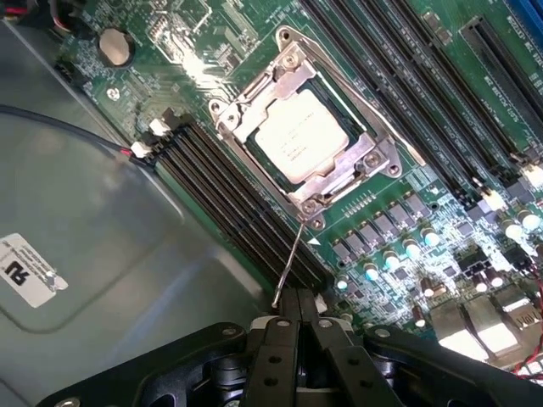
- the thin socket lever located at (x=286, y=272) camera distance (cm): 22.5
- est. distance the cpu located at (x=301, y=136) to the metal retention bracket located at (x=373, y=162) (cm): 4.3
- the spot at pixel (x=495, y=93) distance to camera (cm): 16.6
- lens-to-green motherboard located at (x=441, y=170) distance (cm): 18.0
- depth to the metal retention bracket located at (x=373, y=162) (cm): 18.5
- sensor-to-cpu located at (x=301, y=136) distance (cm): 18.8
